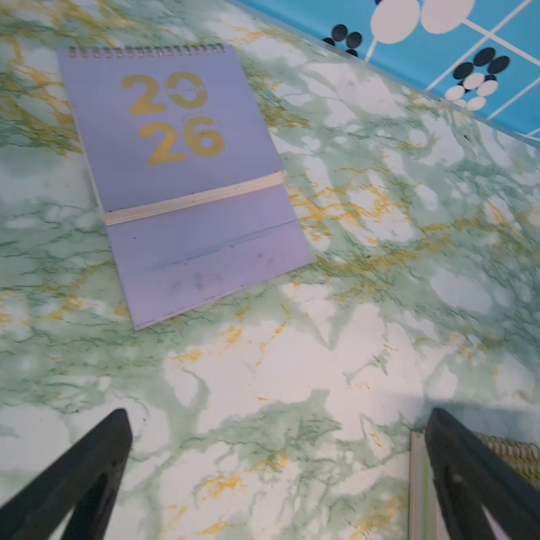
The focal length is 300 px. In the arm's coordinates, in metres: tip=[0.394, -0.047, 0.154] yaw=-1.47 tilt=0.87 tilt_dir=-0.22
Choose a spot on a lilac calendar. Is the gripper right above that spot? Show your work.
Lilac calendar: pixel (202, 227)
Going straight down, the gripper lands at: (204, 393)
Gap right in the image ≈ -0.011 m
Gap up in the image ≈ 0.121 m
Image right, in the arm's axes = (cos(yaw), sin(yaw)) = (cos(-1.47), sin(-1.47)) = (0.101, -0.995)
Image up, in the arm's axes = (-sin(yaw), cos(yaw)) = (0.995, 0.101)
Move = gap right × image right + gap up × image up = -0.011 × (0.101, -0.995) + 0.121 × (0.995, 0.101) = (0.119, 0.023) m
Target = tip + move = (0.394, -0.047) + (0.119, 0.023) = (0.513, -0.024) m
Length of the move = √(0.119² + 0.023²) = 0.121 m
Lined up (within 0.02 m)? 0.121 ≥ 0.02, so no
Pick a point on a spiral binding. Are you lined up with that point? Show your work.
Spiral binding: pixel (218, 47)
Going straight down, the gripper lands at: (204, 393)
Gap right in the image ≈ -0.012 m (as if seen from straight overhead; perspective puts the point's pixel right of the landing spot)
Gap up in the image ≈ 0.296 m
Image right, in the arm's axes = (cos(yaw), sin(yaw)) = (cos(-1.47), sin(-1.47)) = (0.101, -0.995)
Image up, in the arm's axes = (-sin(yaw), cos(yaw)) = (0.995, 0.101)
Move = gap right × image right + gap up × image up = -0.012 × (0.101, -0.995) + 0.296 × (0.995, 0.101) = (0.293, 0.042) m
Target = tip + move = (0.394, -0.047) + (0.293, 0.042) = (0.687, -0.005) m
Length of the move = √(0.293² + 0.042²) = 0.296 m
Lined up (within 0.02 m)? 0.296 ≥ 0.02, so no
